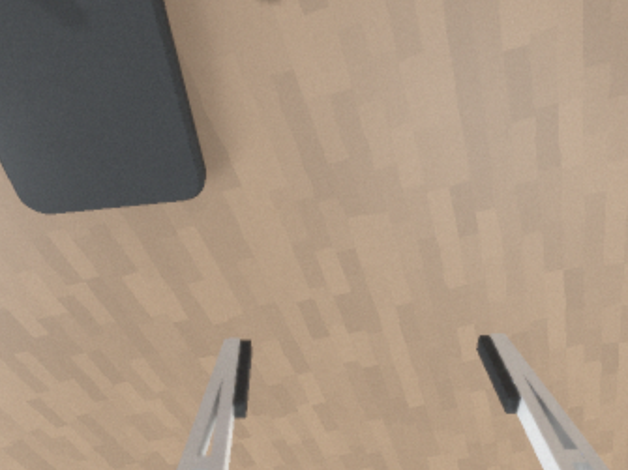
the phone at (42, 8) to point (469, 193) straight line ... 162 mm
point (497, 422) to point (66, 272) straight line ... 248 mm
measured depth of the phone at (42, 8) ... 147 mm
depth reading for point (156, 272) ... 228 mm
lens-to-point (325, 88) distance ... 177 mm
